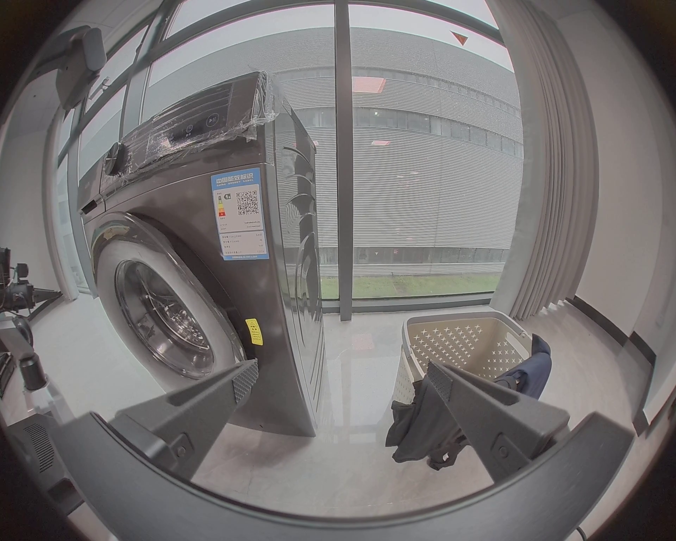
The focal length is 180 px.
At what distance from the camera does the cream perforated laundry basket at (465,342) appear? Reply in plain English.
I'd estimate 52.4 cm.
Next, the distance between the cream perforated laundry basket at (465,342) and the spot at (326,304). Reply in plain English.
Close to 76.6 cm.
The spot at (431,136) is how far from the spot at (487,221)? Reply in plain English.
roughly 62.7 cm
